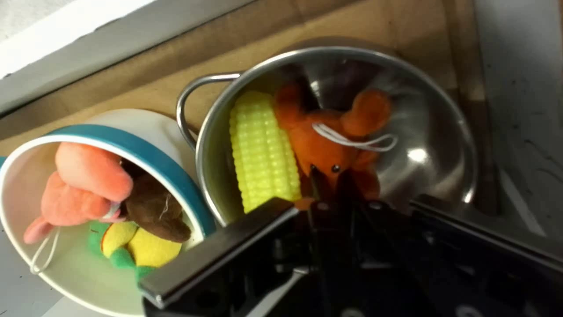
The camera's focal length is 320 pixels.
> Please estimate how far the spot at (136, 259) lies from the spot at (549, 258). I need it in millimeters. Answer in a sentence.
The spot at (136, 259) and the spot at (549, 258) are 226 mm apart.
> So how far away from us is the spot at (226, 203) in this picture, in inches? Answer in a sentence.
From the viewpoint of this photo, the spot at (226, 203) is 7.0 in away.
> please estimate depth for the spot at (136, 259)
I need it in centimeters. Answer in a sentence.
The spot at (136, 259) is at a depth of 22.5 cm.
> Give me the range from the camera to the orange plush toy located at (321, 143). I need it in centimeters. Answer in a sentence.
Relative to the camera, the orange plush toy located at (321, 143) sits at a depth of 15.5 cm.
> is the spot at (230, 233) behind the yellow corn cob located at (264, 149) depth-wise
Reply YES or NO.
NO
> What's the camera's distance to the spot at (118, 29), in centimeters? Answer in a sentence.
The spot at (118, 29) has a depth from the camera of 12.7 cm.
